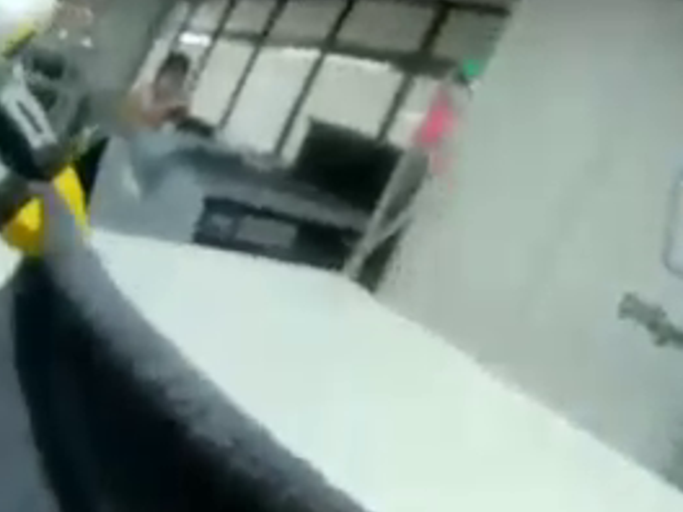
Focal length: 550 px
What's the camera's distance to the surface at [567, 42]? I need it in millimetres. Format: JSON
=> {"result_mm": 2466}
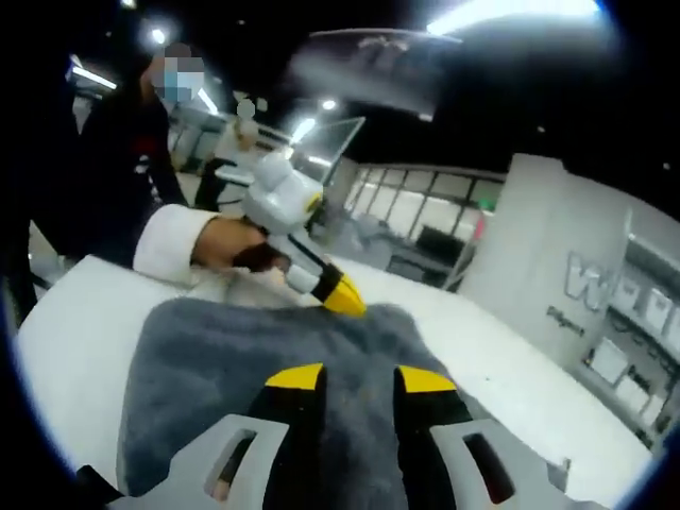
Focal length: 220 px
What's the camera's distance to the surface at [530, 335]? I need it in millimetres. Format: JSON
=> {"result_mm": 1533}
